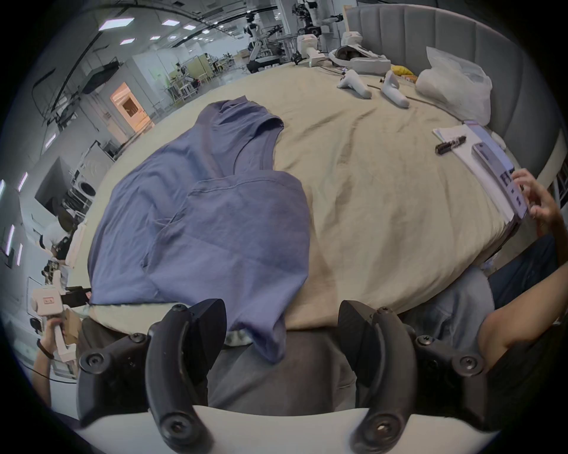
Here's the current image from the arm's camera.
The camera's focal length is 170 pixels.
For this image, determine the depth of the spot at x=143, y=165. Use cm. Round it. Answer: 40 centimeters
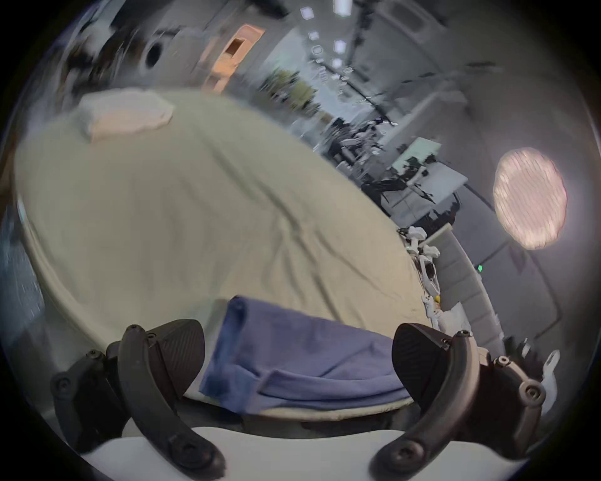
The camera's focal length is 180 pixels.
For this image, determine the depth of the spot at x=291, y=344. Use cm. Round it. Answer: 21 centimeters
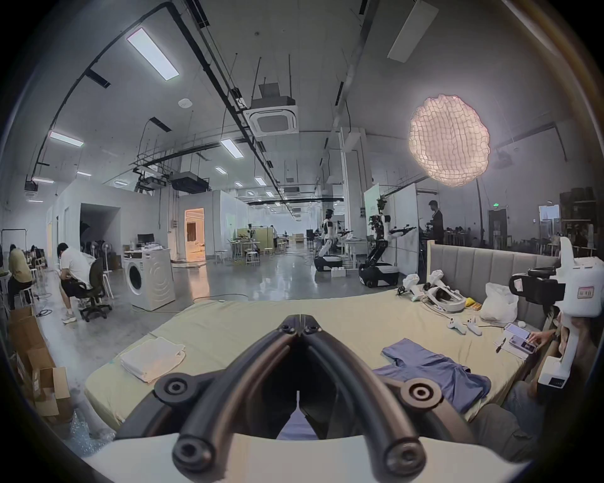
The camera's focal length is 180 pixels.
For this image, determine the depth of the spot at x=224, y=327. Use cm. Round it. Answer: 84 centimeters
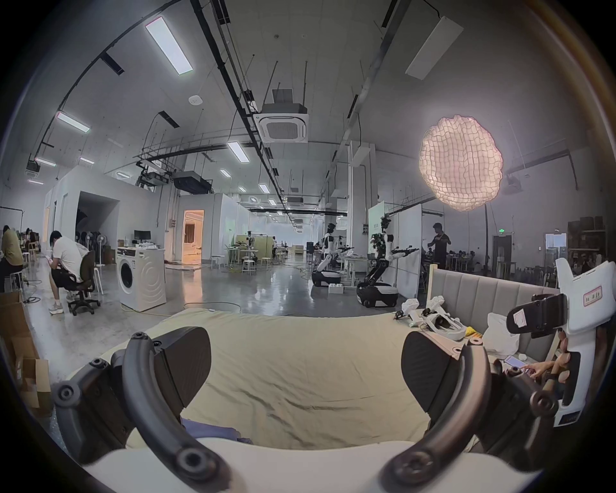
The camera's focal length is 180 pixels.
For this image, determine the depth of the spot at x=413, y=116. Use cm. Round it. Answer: 413 centimeters
